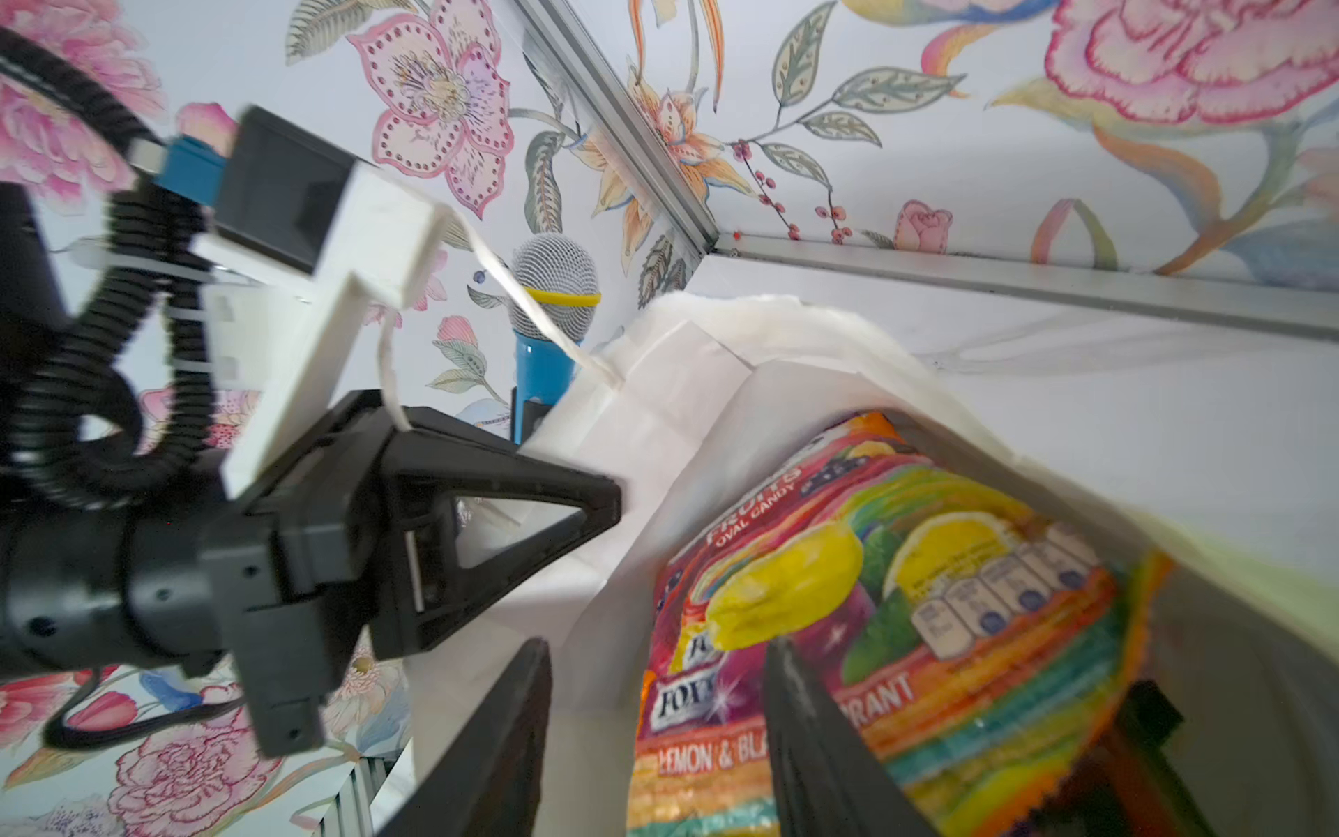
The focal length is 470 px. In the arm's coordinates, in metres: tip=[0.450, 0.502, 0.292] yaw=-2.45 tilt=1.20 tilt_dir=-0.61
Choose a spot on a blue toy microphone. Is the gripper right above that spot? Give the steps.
Blue toy microphone: at (551, 263)
Spot straight below the gripper: (741, 689)
Error right in the image ≈ -0.065 m
Error up in the image ≈ 0.177 m
Image right, in the arm's axes = (cos(yaw), sin(yaw)) = (cos(-2.45), sin(-2.45)) = (-0.770, -0.638)
Image up, in the arm's axes = (-sin(yaw), cos(yaw)) = (0.638, -0.770)
Move = error right * image right + error up * image up = -0.065 * (-0.770, -0.638) + 0.177 * (0.638, -0.770) = (0.163, -0.095) m
New position = tip + move = (0.450, 0.502) + (0.163, -0.095) = (0.613, 0.407) m
Length of the move = sqrt(0.163^2 + (-0.095)^2) = 0.189 m
Lined up (within 0.02 m)? 0.189 >= 0.02, so no
